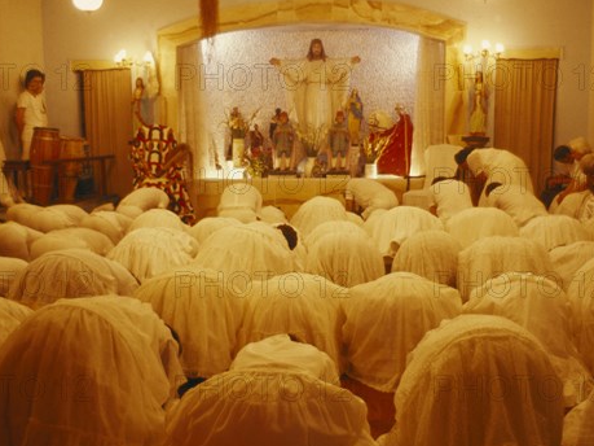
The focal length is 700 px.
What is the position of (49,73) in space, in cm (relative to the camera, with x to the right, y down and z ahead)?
(-424, -256, 1201)

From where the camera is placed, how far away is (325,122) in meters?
12.7

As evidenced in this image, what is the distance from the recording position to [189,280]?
411cm

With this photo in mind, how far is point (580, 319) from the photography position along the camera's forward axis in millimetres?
4105

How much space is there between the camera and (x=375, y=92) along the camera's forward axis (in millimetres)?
12912

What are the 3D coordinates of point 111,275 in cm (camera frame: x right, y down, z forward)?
(-111, 31, 422)

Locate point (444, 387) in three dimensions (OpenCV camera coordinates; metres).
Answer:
(0.53, 0.59, 2.51)

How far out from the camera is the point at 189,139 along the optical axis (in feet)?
40.2

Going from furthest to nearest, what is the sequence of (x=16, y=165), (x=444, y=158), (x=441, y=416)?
(x=444, y=158)
(x=16, y=165)
(x=441, y=416)

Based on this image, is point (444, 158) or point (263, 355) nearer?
point (263, 355)

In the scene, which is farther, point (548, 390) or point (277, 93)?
point (277, 93)

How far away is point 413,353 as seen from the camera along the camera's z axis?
292 cm

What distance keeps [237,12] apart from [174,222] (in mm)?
5944

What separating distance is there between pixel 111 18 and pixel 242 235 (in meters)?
7.99

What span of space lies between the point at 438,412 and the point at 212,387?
820mm

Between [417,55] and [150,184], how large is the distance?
5.57m

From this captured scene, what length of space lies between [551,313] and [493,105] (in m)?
8.24

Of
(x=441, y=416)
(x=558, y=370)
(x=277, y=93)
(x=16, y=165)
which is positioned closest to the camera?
(x=441, y=416)

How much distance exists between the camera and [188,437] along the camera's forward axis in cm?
256

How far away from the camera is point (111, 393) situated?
2.66 m

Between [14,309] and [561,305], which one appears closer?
[14,309]

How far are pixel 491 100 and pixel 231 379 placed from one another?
9.89m

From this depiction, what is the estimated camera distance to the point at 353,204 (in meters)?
10.0
